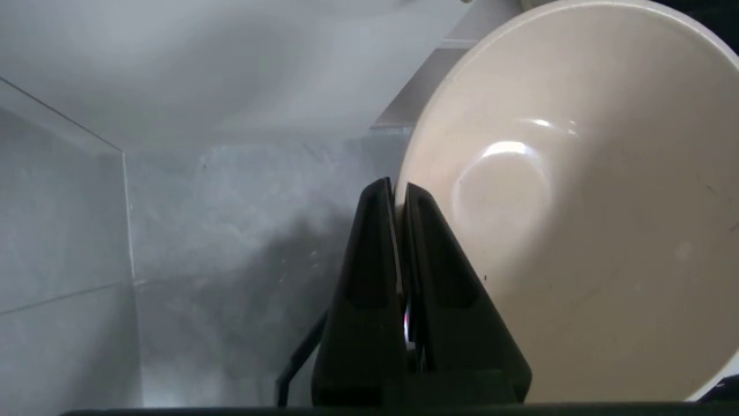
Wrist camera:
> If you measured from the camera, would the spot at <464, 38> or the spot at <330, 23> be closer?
the spot at <330, 23>
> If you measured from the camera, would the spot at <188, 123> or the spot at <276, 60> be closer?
the spot at <276, 60>
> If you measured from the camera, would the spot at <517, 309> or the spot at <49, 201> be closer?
the spot at <517, 309>
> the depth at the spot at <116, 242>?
62.4cm
